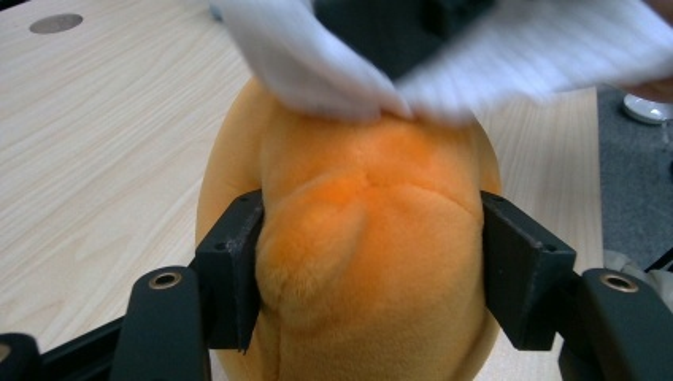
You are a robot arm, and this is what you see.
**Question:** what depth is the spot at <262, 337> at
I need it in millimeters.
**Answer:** 72 mm.

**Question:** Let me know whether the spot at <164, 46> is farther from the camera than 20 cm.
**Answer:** Yes.

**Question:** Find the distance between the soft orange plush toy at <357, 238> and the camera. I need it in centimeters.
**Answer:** 6.5 cm.

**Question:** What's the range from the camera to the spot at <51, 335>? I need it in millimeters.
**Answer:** 154 mm.

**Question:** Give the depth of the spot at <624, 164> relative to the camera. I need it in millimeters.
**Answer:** 1117 mm.

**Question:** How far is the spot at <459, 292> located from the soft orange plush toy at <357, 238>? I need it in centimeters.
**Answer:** 2.4 cm.

